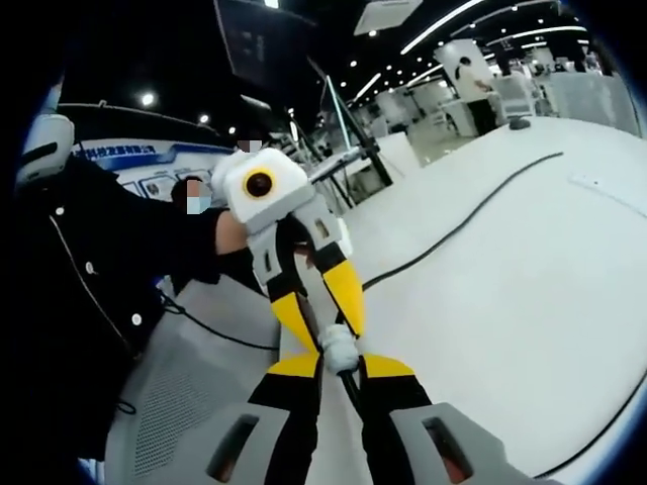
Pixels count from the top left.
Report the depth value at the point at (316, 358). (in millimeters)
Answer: 100 millimeters
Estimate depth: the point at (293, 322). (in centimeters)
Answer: 14.4 centimeters
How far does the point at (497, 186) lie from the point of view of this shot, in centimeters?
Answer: 30.1 centimeters
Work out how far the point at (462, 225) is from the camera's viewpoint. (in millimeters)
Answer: 286 millimeters
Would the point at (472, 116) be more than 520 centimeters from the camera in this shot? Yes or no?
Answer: no
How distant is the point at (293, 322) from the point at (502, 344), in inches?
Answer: 7.0 inches
